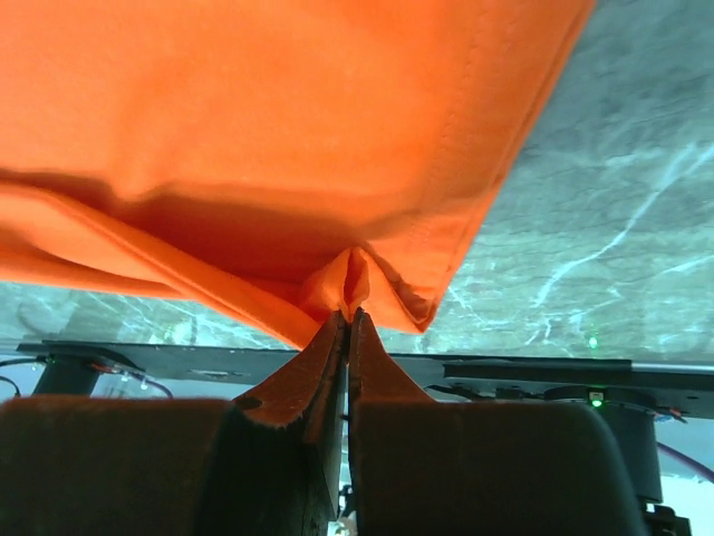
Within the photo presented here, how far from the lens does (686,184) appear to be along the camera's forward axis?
0.401 ft

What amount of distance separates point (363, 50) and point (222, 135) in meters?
0.057

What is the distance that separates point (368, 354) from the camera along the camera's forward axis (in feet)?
0.338

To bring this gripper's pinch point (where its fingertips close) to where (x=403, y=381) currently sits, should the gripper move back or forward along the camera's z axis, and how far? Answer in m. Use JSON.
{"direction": "back", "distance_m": 0.063}

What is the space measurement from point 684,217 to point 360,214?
0.104 m

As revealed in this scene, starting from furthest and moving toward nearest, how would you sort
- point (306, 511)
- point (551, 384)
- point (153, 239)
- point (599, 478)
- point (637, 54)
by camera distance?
1. point (551, 384)
2. point (153, 239)
3. point (637, 54)
4. point (306, 511)
5. point (599, 478)

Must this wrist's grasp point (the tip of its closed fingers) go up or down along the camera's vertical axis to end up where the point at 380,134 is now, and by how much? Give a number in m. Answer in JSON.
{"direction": "up", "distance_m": 0.056}

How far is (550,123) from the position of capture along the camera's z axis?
0.367 feet

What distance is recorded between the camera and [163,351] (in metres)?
0.458

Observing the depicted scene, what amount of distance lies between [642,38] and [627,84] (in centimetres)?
1.1

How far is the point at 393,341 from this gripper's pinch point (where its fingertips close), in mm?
150

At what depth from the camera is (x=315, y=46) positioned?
0.103m

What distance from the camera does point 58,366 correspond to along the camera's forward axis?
1.816 feet

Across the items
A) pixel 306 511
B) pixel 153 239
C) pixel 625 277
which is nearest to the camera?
pixel 306 511

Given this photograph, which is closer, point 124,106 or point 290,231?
point 124,106

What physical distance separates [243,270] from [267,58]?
12.4 cm

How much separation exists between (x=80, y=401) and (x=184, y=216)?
6.34 inches

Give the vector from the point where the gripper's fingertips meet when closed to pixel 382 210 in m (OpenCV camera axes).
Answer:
(0.011, -0.038, 0.007)

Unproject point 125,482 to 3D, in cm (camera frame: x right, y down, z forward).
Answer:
(-1.7, 1.5, 3.0)

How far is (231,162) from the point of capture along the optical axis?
0.148 m

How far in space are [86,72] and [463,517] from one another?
146mm

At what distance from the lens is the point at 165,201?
176 mm

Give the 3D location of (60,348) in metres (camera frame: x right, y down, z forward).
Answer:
(-0.390, 0.106, 0.554)

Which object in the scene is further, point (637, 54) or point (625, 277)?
point (625, 277)

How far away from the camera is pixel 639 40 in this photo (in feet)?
0.293

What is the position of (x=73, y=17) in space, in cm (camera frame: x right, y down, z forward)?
(-7.2, -6.1, 10.7)

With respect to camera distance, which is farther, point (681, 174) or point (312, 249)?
point (312, 249)
